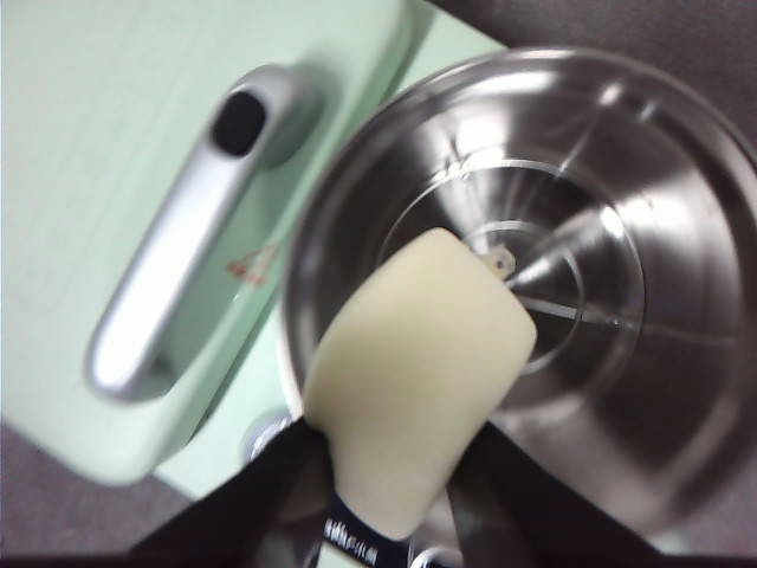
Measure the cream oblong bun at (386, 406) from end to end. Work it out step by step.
Actual size ≈ 5.3 cm
Edge pixels: (335, 484), (482, 263)
Apparent size = sqrt((482 - 335)^2 + (484 - 263)^2) = 265 px
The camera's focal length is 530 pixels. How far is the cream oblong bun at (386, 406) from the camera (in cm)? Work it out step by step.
Distance = focal length * actual size / apparent size = 530 * 5.3 / 265 = 10.6 cm
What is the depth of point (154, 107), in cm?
21.9
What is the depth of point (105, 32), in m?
0.219
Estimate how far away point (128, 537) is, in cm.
33.6
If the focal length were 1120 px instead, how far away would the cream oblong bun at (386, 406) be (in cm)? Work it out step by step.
Distance = focal length * actual size / apparent size = 1120 * 5.3 / 265 = 22.4 cm
